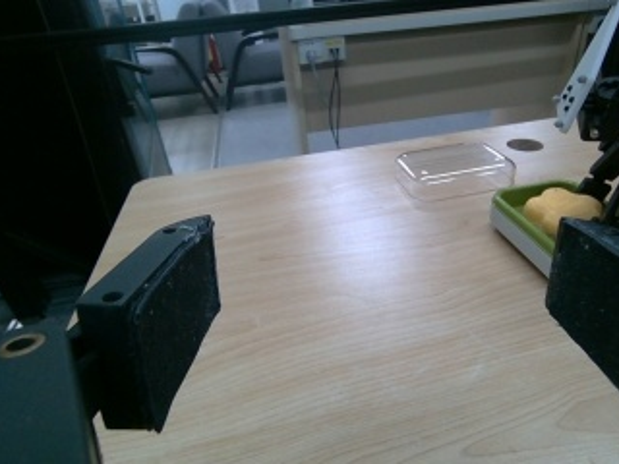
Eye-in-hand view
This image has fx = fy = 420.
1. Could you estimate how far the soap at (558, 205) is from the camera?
Approximately 34.7 cm.
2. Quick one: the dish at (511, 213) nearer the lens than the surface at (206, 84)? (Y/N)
Y
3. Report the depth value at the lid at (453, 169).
The camera is 49.3 cm from the lid at (453, 169).
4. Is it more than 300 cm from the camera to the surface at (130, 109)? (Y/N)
N
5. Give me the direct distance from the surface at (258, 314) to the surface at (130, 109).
My estimate is 134.9 cm.
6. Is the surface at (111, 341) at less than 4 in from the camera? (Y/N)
Y
